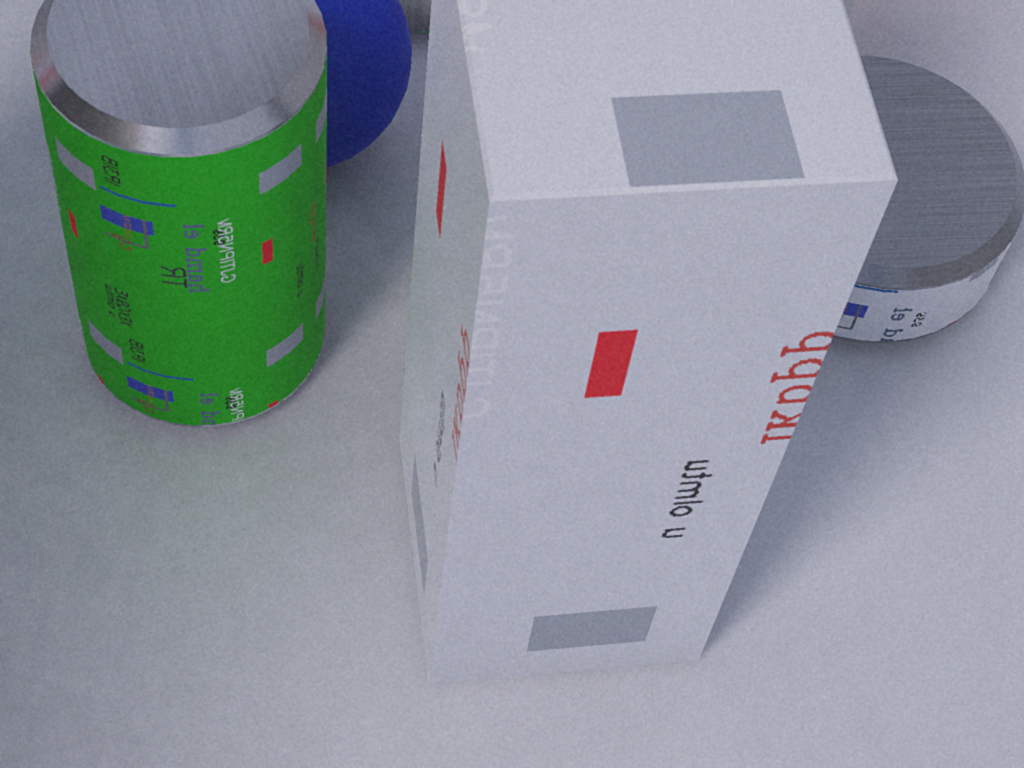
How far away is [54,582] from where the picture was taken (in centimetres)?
47.8

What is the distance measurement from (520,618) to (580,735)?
42 mm

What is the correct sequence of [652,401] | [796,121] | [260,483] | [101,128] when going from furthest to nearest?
1. [260,483]
2. [101,128]
3. [652,401]
4. [796,121]

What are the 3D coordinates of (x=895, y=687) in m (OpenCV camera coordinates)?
(0.099, 0.078, 0.483)

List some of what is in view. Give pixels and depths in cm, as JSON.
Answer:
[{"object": "can", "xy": [190, 195], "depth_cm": 41.8}]

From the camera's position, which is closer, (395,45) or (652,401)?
(652,401)

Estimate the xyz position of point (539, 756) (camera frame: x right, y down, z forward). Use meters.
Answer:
(0.007, 0.092, 0.464)

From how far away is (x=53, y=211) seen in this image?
540 mm

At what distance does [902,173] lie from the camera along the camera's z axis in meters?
0.530

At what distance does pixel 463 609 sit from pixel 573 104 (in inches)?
6.16

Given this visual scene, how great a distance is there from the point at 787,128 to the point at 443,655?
187 millimetres

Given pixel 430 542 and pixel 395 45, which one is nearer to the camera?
pixel 430 542

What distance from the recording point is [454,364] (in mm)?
370

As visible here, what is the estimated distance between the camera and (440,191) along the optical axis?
0.374m

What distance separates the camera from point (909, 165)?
1.744 feet

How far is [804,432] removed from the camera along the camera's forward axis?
52.2 cm

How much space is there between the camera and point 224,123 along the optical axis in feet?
1.334

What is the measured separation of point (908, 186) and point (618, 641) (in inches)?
6.28
